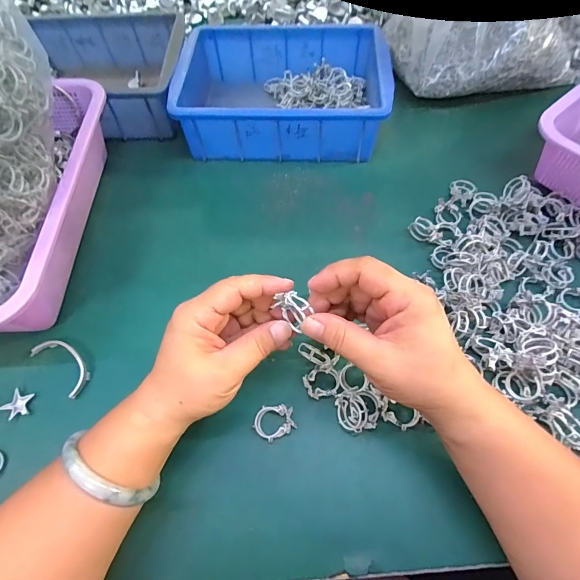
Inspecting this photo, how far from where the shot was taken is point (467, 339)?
0.307 m

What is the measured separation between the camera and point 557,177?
0.378m

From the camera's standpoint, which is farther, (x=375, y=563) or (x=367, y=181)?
(x=367, y=181)

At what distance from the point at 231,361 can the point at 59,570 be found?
153 millimetres

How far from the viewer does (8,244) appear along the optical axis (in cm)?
29.6

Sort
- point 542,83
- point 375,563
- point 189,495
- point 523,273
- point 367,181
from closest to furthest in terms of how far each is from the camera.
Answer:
point 375,563
point 189,495
point 523,273
point 367,181
point 542,83

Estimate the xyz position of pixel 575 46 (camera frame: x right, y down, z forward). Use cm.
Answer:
(37.5, -32.1, 47.3)

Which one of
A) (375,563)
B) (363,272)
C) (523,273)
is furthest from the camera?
(523,273)

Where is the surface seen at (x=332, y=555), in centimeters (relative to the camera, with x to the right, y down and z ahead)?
(3.0, 18.5, 24.9)

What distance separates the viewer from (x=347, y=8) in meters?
0.528

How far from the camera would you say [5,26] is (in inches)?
10.49

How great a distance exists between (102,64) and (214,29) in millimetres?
200

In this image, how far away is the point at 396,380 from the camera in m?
0.209

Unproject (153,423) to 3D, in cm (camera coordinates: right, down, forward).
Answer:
(-8.7, 8.5, 22.8)

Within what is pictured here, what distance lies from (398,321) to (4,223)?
0.306 m

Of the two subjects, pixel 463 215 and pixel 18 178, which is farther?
pixel 463 215

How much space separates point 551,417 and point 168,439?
280 mm

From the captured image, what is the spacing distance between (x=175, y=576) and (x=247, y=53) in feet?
1.861

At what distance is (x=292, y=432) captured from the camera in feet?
0.945

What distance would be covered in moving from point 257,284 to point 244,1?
1.931 feet

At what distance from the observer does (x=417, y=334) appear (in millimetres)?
207

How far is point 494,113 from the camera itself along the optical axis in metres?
0.463
